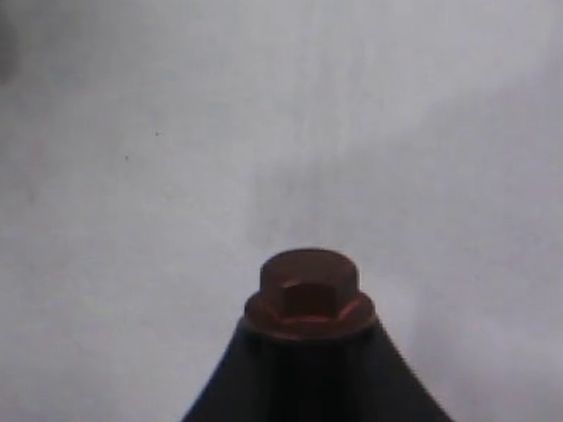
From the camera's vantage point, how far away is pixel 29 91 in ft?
0.673

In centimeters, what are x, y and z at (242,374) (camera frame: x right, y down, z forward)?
(-0.5, 2.2, 9.7)

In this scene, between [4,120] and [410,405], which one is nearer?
[410,405]

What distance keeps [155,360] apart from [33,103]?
83mm

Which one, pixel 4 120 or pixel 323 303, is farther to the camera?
pixel 4 120

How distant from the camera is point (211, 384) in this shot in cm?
9.5

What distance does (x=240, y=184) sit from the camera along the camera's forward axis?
202mm

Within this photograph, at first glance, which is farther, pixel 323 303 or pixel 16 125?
pixel 16 125

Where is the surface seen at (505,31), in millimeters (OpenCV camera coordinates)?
(64, -51, 194)

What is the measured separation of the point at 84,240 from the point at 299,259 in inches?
4.52

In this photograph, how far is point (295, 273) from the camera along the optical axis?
0.339ft

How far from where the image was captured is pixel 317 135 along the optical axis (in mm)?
199

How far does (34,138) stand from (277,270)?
0.127 meters

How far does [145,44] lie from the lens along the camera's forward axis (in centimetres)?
20.2

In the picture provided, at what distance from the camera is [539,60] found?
0.194 metres

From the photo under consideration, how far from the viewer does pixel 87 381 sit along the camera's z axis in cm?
20.7

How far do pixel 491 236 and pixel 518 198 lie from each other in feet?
0.043
